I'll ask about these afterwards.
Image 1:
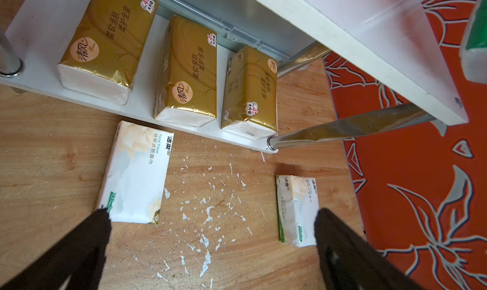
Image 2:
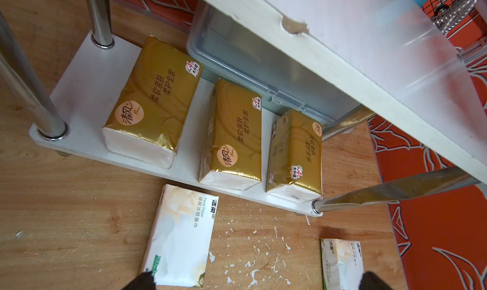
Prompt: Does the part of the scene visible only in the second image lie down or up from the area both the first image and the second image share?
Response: up

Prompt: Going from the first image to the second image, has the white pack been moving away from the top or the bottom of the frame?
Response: the top

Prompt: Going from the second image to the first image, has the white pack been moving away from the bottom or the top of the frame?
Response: the bottom

